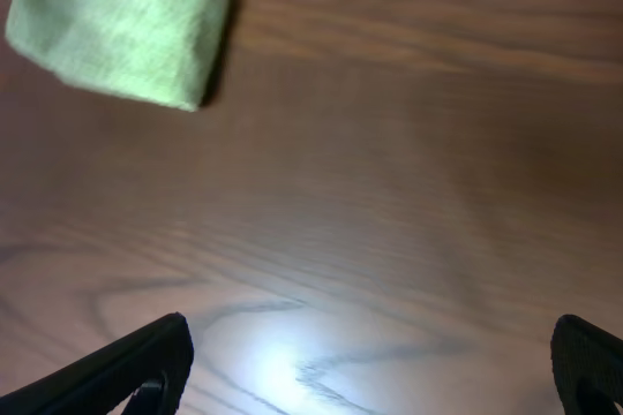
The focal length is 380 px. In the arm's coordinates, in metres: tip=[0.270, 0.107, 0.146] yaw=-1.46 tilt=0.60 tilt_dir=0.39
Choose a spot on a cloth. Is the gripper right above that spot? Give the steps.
Cloth: at (127, 47)
Going straight down, the gripper lands at: (410, 292)
Error right in the picture ≈ -0.197 m
Error up in the picture ≈ 0.171 m
Picture right, in the arm's axes = (cos(yaw), sin(yaw)) = (cos(-1.46), sin(-1.46)) = (0.111, -0.994)
Picture up, in the arm's axes = (-sin(yaw), cos(yaw)) = (0.994, 0.111)
Move = error right × picture right + error up × picture up = -0.197 × (0.111, -0.994) + 0.171 × (0.994, 0.111) = (0.148, 0.215) m
Goal = tip + move = (0.270, 0.107) + (0.148, 0.215) = (0.418, 0.322) m
Length of the move = √(0.148² + 0.215²) = 0.261 m
Lined up (within 0.02 m)? 0.261 ≥ 0.02, so no
